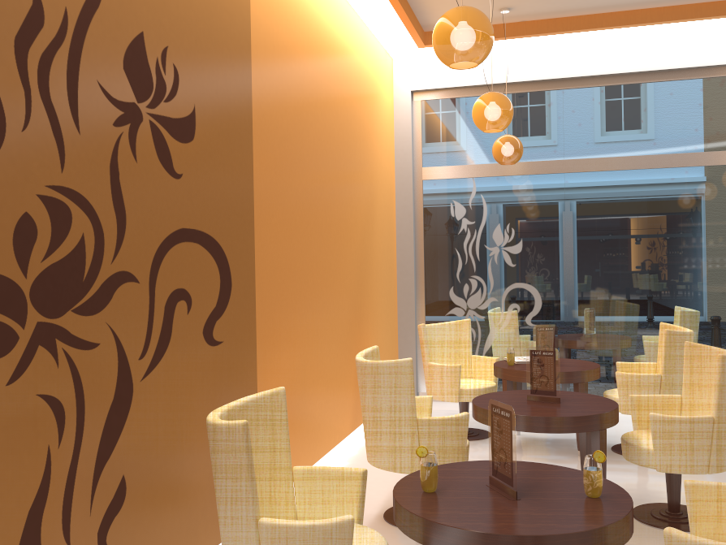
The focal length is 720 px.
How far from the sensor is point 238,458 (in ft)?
8.05

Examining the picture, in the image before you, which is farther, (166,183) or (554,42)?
(554,42)

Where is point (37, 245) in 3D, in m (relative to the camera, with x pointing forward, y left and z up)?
(2.46, 1.11, 0.09)

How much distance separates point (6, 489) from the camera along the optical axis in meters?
2.30

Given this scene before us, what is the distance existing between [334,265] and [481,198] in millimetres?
2767

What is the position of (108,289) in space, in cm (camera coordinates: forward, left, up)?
(285, 101, -7)

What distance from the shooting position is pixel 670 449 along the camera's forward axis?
13.2 ft

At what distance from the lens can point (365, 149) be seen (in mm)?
6835

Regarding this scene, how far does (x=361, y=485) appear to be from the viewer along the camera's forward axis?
3026 millimetres

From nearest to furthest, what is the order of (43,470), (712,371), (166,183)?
(43,470) < (166,183) < (712,371)

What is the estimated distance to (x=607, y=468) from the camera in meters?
5.39

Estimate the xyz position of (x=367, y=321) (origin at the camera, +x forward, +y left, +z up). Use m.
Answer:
(6.82, -0.04, -0.46)

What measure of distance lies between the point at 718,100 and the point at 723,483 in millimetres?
5699

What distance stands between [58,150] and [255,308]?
187 centimetres

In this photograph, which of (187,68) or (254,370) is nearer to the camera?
(187,68)

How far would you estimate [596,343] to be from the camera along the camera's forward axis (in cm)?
769

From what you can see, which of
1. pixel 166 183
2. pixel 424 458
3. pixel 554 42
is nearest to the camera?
pixel 424 458

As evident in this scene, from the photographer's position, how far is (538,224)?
7825 mm

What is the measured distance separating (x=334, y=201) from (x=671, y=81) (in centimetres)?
403

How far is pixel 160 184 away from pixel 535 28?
528cm

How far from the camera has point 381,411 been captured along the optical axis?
4.15 metres

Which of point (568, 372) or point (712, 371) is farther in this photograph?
point (568, 372)

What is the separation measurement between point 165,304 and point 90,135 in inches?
33.9
